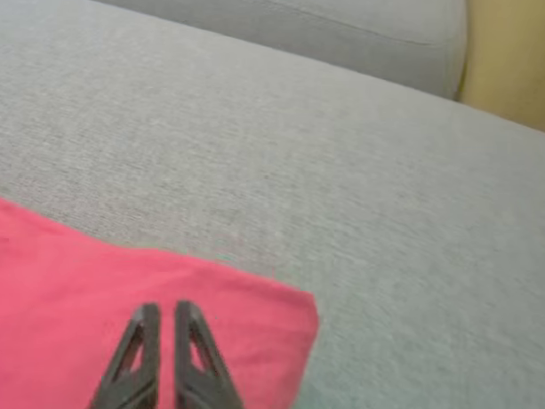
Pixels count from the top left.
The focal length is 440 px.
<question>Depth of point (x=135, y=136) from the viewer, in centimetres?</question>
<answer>25.5 centimetres</answer>
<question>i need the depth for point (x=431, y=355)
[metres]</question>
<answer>0.212 metres</answer>
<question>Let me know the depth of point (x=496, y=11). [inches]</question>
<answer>20.6 inches</answer>
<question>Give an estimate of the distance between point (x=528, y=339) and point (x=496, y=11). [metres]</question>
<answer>0.404 metres</answer>
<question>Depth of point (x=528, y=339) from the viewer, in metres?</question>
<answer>0.229 metres</answer>
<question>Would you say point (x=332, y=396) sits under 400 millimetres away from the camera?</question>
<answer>Yes</answer>
